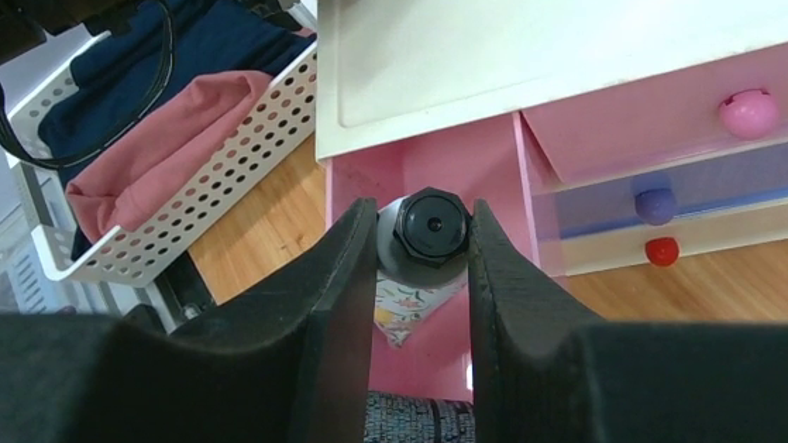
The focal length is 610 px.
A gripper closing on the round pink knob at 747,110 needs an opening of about 0.7 inches.
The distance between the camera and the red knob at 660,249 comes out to 14.0 inches.
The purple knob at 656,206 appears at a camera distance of 11.3 inches.
